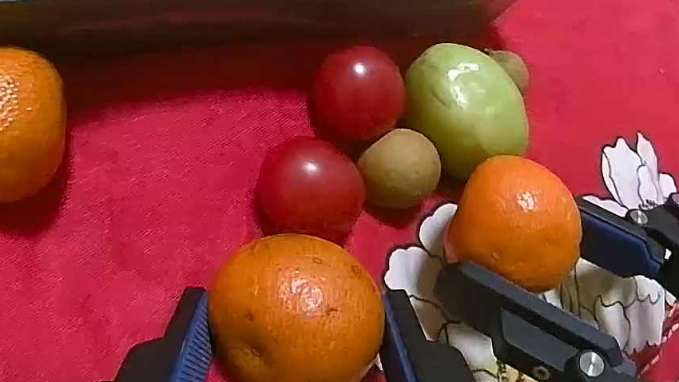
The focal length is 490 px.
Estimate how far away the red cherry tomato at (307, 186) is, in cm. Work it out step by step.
True size ≈ 3.0 cm
Edges: (258, 178), (363, 196)
Size in pixels = √((363 - 258)² + (196 - 178)²) = 107 px
Distance from the camera = focal length × true size / size in pixels = 490 × 3.0 / 107 = 13.7 cm
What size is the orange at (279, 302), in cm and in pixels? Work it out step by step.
True size ≈ 4.0 cm
Edges: (233, 256), (358, 381)
Size in pixels = √((358 - 233)² + (381 - 256)²) = 177 px
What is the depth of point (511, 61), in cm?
17.8
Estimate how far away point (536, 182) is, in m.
0.126
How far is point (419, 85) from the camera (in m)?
0.155
